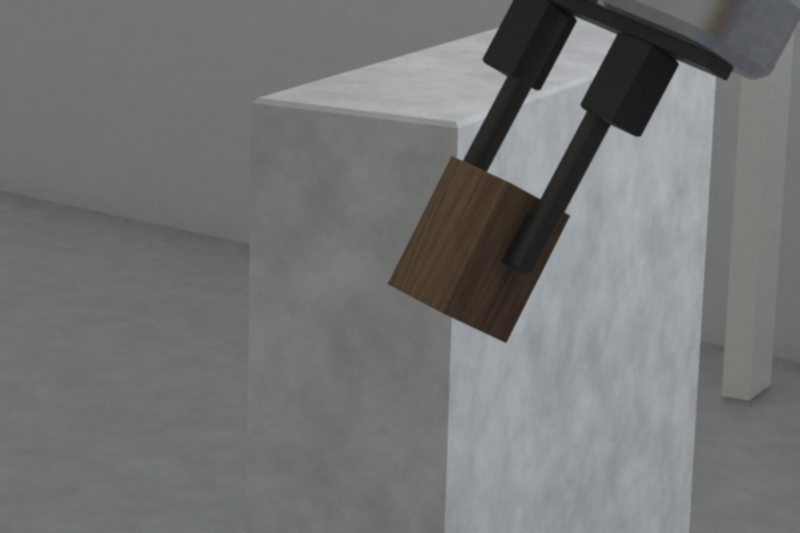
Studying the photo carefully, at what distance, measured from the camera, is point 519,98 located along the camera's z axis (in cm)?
101.0

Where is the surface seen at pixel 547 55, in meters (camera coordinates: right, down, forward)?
(0.060, -0.086, 1.012)

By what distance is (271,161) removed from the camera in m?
2.04

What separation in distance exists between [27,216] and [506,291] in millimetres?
4495

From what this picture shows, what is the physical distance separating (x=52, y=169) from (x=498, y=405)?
3.56 metres

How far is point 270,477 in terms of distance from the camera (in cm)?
209.9

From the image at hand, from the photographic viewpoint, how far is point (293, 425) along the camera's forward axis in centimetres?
207.8

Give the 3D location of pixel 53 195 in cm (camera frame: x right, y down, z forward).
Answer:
(-76.9, -15.8, 554.9)

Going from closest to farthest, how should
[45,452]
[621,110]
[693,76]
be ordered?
[621,110] < [693,76] < [45,452]

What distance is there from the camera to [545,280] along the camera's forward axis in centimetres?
215.1

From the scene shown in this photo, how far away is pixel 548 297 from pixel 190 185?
318.7 centimetres

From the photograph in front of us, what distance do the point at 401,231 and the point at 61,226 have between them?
11.204 feet

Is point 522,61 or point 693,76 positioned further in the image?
point 693,76

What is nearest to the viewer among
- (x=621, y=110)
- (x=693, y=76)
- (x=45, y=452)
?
(x=621, y=110)

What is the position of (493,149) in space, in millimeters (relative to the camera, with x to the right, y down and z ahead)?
(38, -47, 1011)

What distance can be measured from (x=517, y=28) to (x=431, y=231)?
9.2 cm

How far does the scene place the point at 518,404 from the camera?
84.08 inches

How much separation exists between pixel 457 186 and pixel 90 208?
4.55 metres

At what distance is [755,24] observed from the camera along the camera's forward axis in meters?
0.94

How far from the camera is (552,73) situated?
2185 millimetres

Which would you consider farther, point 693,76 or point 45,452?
point 45,452

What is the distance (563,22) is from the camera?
3.314ft

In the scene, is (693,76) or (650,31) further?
(693,76)
